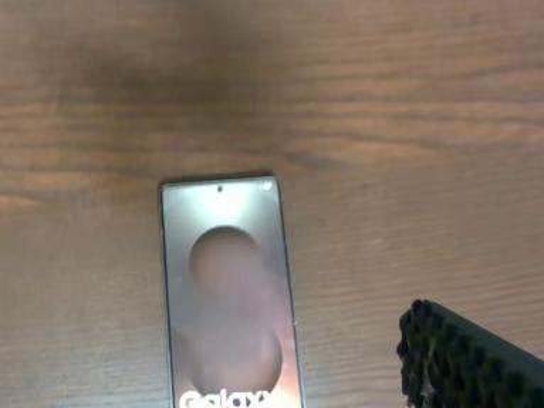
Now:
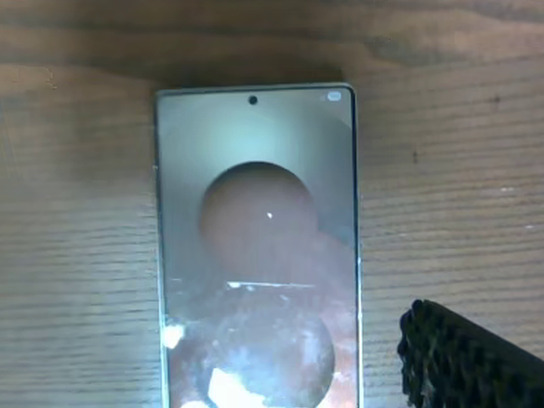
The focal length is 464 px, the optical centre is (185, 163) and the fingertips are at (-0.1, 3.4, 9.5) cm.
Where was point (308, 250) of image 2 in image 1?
[259, 282]
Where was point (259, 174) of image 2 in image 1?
[225, 233]
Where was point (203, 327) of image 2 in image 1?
[194, 337]
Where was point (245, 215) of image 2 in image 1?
[218, 260]
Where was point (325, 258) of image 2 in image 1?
[269, 284]
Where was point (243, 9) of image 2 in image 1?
[211, 137]
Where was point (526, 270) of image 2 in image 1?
[397, 291]
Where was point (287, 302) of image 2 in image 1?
[248, 317]
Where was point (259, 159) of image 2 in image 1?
[225, 224]
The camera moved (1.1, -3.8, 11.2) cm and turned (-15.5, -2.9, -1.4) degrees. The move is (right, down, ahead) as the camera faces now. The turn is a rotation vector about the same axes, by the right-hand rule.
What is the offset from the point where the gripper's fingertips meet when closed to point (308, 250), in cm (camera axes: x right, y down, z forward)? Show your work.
Same point in image 1: (259, 282)
Lens distortion: small
Corrected for the turn = (259, 282) rotated by (15.5, 2.9, 1.4) degrees = (279, 156)
Shift in y = 156 - 250 = -94 px
Pixels from centre = 156 - 163 = -7 px
Depth = (focal length * move down - pixels from centre * move ahead) / shift = (464 * (-3.8) - (-7) * 11.2) / (-94) = (-1763.2 - (-78.4)) / (-94) = -1684.8 / (-94) = 17.9 cm
Right of the camera = (x - centre x) * depth / focal length = (308 - 185) * 17.9 / 464 = 4.7 cm
Down from the camera = (y - centre y) * depth / focal length = (250 - 163) * 17.9 / 464 = 3.4 cm
Offset = (right, down, depth) - fingertips = (4.7, 3.4, 17.9) - (-0.1, 3.4, 9.5) = (4.8, 0.0, 8.4) cm
Between the fingers? no
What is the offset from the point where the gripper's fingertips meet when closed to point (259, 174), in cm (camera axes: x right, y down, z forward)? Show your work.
Same point in image 1: (225, 233)
Lens distortion: small
Corrected for the turn = (225, 233) rotated by (15.5, 2.9, 1.4) degrees = (249, 108)
Shift in y = 108 - 174 = -66 px
Pixels from centre = 108 - 163 = -55 px
Depth = (focal length * move down - pixels from centre * move ahead) / shift = (464 * (-3.8) - (-55) * 11.2) / (-66) = (-1763.2 - (-616)) / (-66) = -1147.2 / (-66) = 17.4 cm
Right of the camera = (x - centre x) * depth / focal length = (259 - 185) * 17.4 / 464 = 2.8 cm
Down from the camera = (y - centre y) * depth / focal length = (174 - 163) * 17.4 / 464 = 0.4 cm
Offset = (right, down, depth) - fingertips = (2.8, 0.4, 17.4) - (-0.1, 3.4, 9.5) = (2.9, -3.0, 7.9) cm
Between the fingers? no
